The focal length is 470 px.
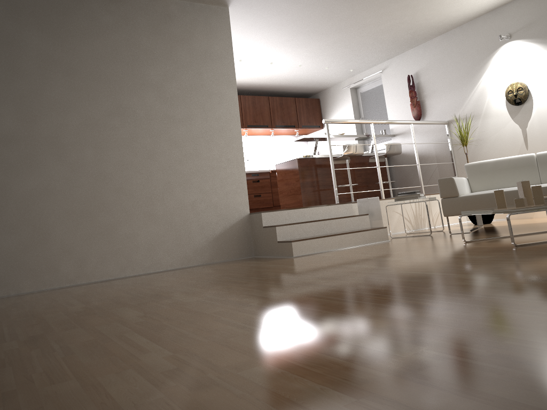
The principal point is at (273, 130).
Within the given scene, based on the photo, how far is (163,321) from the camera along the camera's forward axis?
1.98 m

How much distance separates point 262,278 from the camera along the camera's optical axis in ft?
9.94

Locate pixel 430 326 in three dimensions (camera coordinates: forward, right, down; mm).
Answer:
(1412, 473, 594)

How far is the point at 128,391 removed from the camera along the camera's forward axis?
1.15 meters

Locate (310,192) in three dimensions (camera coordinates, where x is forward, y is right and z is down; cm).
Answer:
(698, 55, 93)

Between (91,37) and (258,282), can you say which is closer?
(258,282)

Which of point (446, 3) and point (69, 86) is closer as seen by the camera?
point (69, 86)

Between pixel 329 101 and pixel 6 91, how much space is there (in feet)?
21.0

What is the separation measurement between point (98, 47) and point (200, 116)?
1197 mm

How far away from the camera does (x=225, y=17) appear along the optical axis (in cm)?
534

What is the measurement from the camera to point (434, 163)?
284 inches

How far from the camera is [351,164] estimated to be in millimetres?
7506

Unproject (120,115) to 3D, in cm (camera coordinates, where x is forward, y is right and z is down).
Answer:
(448, -147, -14)

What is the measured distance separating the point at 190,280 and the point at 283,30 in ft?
12.4

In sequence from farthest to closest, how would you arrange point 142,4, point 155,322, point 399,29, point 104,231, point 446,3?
point 399,29
point 446,3
point 142,4
point 104,231
point 155,322

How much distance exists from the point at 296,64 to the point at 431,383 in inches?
272

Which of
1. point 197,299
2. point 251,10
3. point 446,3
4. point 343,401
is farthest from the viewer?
point 446,3

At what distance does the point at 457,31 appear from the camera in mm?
6853

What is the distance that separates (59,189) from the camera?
4067 millimetres

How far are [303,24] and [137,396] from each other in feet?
17.8

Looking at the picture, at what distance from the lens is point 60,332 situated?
2.00 metres

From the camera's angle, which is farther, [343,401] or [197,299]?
[197,299]

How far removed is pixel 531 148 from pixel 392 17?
7.96 feet
